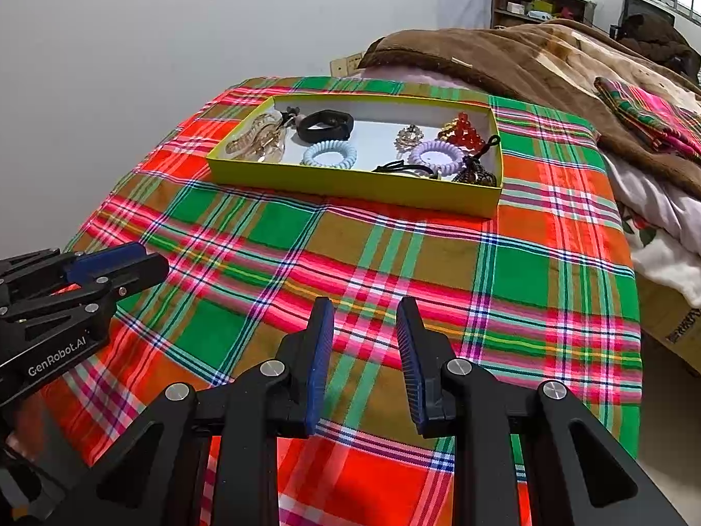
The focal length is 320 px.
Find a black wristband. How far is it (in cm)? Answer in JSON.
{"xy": [337, 122], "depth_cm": 35.4}
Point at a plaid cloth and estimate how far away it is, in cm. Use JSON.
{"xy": [532, 292], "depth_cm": 19.7}
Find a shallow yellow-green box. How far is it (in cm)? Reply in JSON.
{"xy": [380, 118], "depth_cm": 36.8}
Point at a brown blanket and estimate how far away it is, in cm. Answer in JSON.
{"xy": [549, 64], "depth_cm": 56.2}
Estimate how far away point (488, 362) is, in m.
0.168
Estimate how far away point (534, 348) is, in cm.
16.9
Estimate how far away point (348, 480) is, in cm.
12.8
